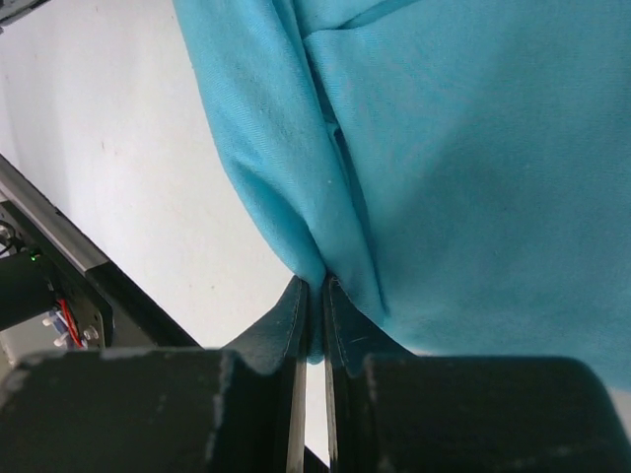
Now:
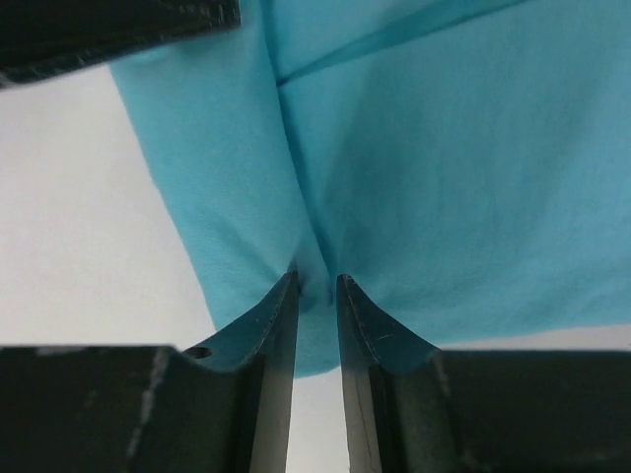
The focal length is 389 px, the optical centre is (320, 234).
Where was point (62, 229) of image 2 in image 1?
[186, 171]
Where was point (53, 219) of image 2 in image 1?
[180, 161]
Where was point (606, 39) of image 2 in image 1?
out of view
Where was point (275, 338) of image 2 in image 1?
on the gripper
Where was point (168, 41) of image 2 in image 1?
moved
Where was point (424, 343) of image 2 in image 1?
on the gripper
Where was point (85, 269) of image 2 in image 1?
[203, 212]
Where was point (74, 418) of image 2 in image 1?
on the gripper
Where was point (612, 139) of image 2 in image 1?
out of view
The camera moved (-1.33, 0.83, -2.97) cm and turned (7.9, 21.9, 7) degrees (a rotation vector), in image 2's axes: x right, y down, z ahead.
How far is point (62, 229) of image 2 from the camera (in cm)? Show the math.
Match in image 1: (186, 171)
Lens distortion: small
With the camera's turn undone = (186, 171) rotated by (-7.9, -21.9, -7) degrees = (-19, 248)
Parallax in x = -19 - 62 = -81 px
Pixels from centre = -19 - 320 = -339 px
Depth = (focal length * move right - pixels from centre * move ahead) / parallax = (389 * (-1.33) - (-339) * (-2.97)) / (-81) = (-517.37 - 1006.83) / (-81) = -1524.2 / (-81) = 18.8 cm
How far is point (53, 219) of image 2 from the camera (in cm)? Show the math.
Match in image 1: (180, 161)
Lens distortion: small
With the camera's turn undone = (180, 161) rotated by (-7.9, -21.9, -7) degrees = (-29, 237)
Parallax in x = -29 - 53 = -82 px
Pixels from centre = -29 - 320 = -349 px
Depth = (focal length * move right - pixels from centre * move ahead) / parallax = (389 * (-1.33) - (-349) * (-2.97)) / (-82) = (-517.37 - 1036.53) / (-82) = -1553.9 / (-82) = 19.0 cm
